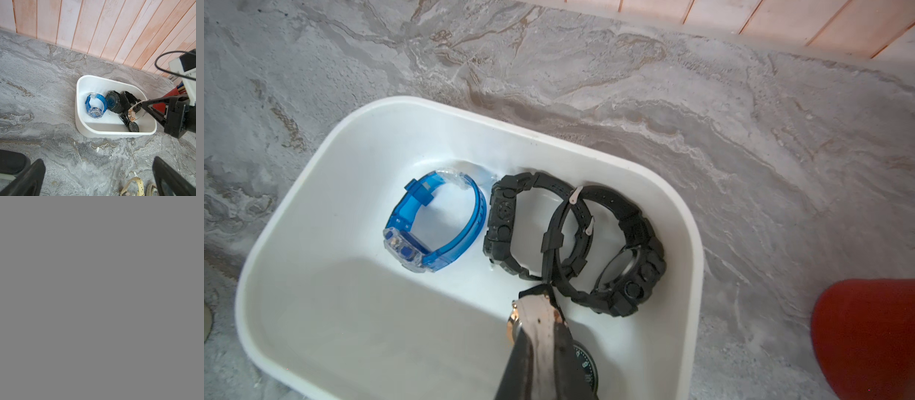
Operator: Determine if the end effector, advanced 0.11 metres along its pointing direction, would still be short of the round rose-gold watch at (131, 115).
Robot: yes
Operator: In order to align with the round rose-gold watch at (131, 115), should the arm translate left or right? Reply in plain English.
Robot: right
